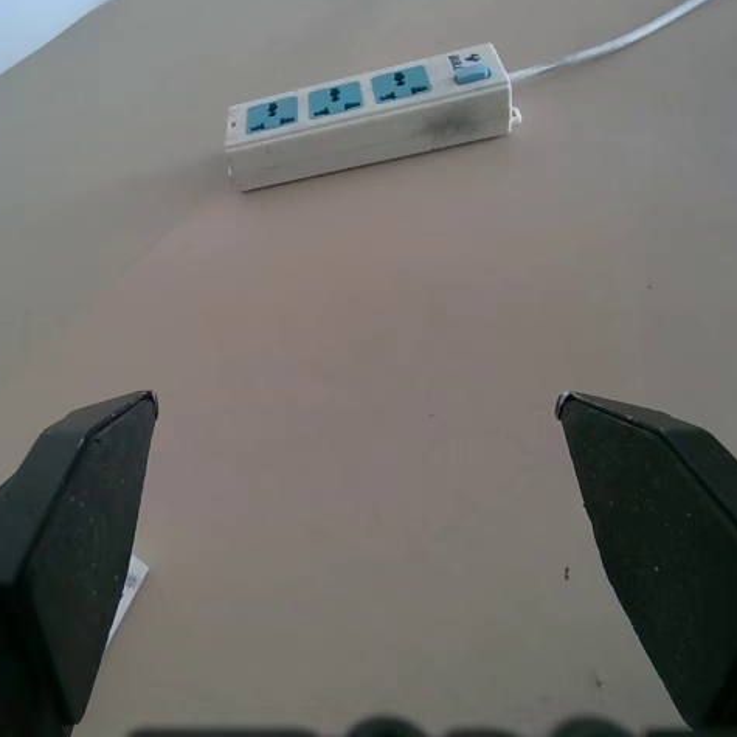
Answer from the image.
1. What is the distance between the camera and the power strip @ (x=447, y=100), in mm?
Around 362 mm.
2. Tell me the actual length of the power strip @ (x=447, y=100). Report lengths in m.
It's 0.175 m long.
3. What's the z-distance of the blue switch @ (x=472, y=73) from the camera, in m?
The depth is 0.361 m.
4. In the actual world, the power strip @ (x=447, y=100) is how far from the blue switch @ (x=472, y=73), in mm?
Looks like 21 mm.
